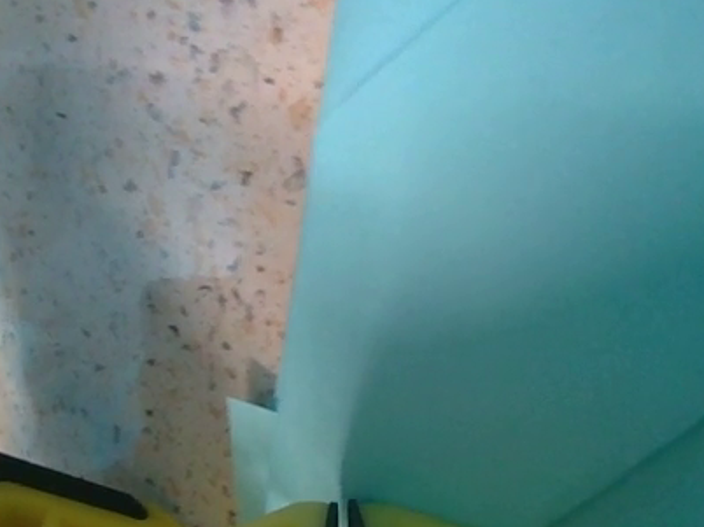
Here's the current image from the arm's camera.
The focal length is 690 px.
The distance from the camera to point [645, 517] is 0.069 metres.
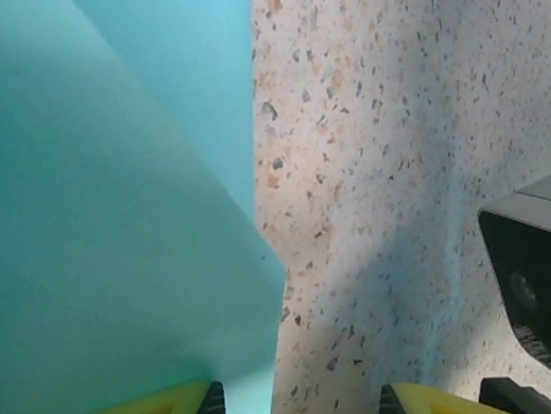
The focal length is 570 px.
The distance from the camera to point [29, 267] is 0.072 metres.
